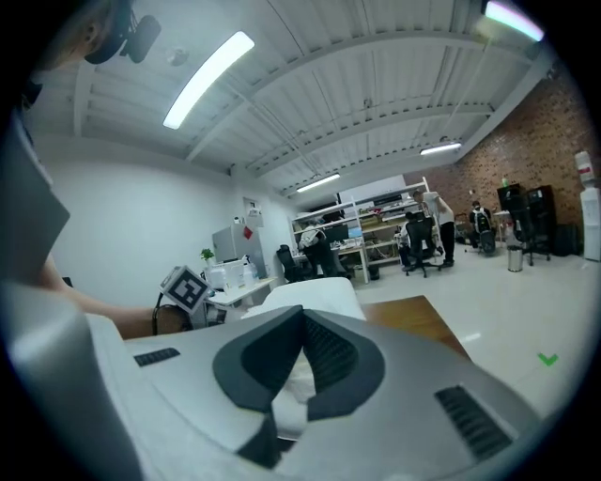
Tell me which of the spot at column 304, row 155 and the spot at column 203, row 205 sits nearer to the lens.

The spot at column 203, row 205.

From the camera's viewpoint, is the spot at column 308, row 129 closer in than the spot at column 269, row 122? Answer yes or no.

No.

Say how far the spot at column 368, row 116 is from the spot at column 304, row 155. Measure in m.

1.33 meters.

